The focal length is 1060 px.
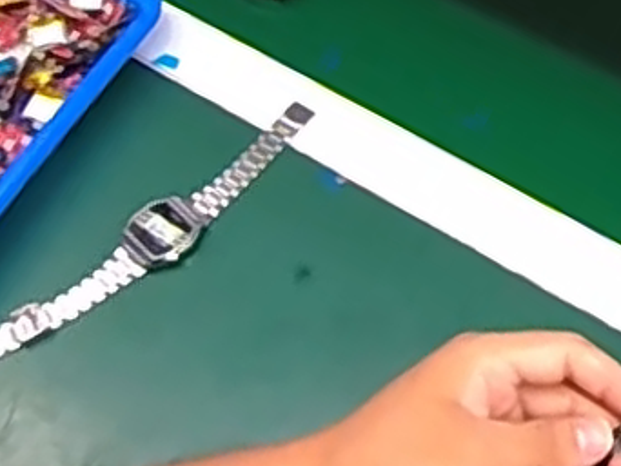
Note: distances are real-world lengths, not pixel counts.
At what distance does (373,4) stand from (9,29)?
195 millimetres

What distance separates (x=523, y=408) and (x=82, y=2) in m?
0.330

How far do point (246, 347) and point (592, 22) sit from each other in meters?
0.972

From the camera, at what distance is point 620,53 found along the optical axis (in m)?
1.344

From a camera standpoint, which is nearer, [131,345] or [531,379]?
[531,379]

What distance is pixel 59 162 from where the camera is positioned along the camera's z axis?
0.544m

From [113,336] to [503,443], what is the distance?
20.5 centimetres

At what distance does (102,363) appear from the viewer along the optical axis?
50.9 cm

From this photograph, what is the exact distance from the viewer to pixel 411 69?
588 mm

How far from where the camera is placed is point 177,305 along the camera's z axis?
1.706ft

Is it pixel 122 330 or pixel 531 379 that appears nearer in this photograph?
pixel 531 379

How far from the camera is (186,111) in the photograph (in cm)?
57.0

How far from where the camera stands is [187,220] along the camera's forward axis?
536 millimetres

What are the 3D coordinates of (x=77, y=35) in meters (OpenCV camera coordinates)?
(-0.123, -0.106, 0.582)

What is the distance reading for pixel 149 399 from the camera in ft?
1.647

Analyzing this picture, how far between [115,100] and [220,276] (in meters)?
0.113

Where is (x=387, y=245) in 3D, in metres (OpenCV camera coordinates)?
(0.037, 0.006, 0.515)

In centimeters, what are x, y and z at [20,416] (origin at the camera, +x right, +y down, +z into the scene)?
(-12.5, 7.9, 49.7)

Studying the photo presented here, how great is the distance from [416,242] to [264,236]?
7.5 cm

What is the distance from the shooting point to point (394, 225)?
518 millimetres
